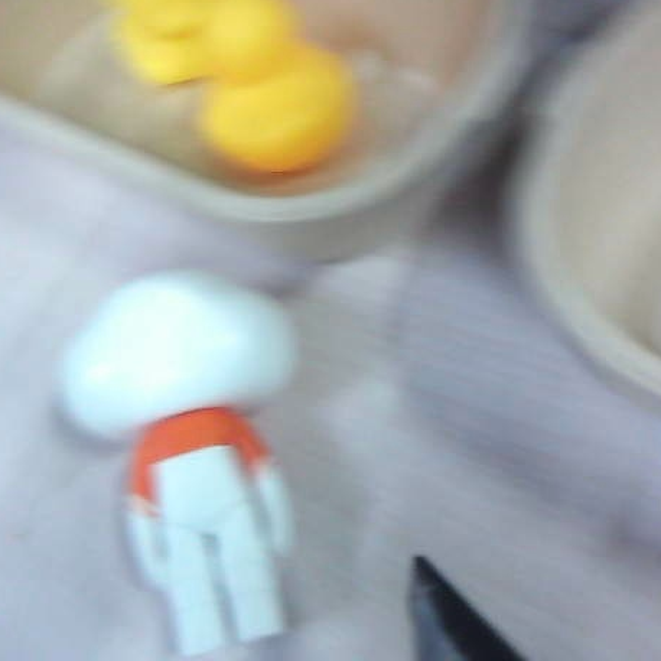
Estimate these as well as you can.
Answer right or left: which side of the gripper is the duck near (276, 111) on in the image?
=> right
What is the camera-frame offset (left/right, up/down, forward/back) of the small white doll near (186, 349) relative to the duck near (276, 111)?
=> left by 2.2 cm, down by 6.7 cm and back by 4.0 cm
